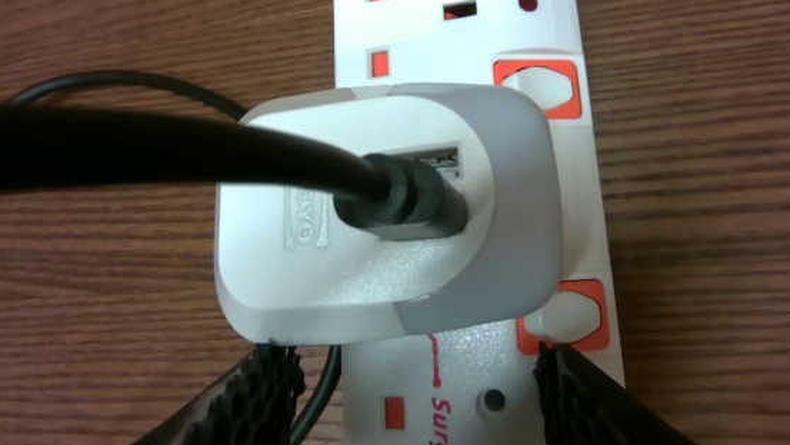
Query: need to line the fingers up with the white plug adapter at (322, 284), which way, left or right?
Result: left
